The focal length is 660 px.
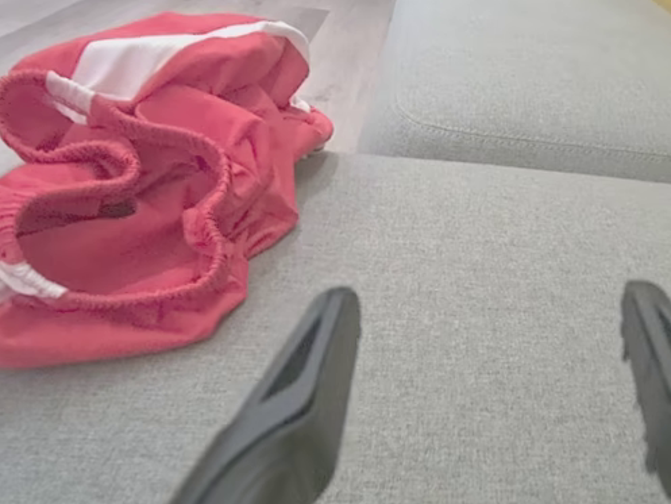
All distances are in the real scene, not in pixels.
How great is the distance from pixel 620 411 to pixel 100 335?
0.210 m

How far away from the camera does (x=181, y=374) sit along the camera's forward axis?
0.932 ft

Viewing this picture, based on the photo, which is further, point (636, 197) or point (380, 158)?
point (380, 158)

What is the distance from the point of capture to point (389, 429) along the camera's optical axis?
0.255m

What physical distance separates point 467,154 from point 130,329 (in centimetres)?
42.7

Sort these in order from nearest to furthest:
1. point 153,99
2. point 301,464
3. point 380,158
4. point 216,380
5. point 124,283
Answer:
1. point 301,464
2. point 216,380
3. point 124,283
4. point 153,99
5. point 380,158

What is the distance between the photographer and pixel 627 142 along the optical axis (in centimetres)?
62.4

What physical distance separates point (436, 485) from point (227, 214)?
0.526 feet

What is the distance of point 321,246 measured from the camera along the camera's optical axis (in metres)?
0.364

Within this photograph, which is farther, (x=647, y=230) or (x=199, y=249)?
(x=647, y=230)

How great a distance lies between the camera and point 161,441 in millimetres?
257

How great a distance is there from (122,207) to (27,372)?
0.083 m

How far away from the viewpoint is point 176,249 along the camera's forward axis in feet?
1.110

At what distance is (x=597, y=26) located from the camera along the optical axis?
90.9 cm

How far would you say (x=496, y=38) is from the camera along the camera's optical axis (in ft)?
2.701

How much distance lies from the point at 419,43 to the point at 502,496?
709 millimetres

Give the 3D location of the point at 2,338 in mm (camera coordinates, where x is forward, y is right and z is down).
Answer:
(269, -119, 31)

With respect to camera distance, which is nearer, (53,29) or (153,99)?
(153,99)

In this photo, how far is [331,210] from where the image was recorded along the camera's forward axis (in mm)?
403

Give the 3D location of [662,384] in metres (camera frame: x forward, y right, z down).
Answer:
(0.077, 0.041, 0.017)

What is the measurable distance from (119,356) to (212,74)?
6.30 inches

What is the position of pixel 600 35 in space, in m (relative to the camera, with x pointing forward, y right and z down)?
(0.849, 0.357, -0.298)

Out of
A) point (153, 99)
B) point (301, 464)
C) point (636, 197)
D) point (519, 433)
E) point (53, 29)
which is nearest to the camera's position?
point (301, 464)
